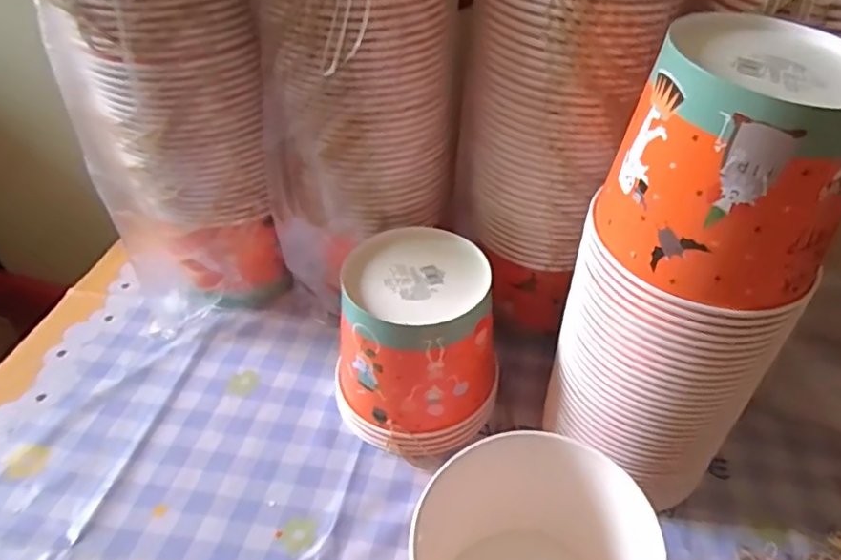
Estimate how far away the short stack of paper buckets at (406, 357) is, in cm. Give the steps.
Opposite edges: (415, 227), (415, 459)
Real size ≈ 22.2 cm
Size in pixels = 459 - 227 = 232 px
Focal length ≈ 600 px
Depth = focal length * real size / size in pixels = 600 * 22.2 / 232 = 57.4 cm
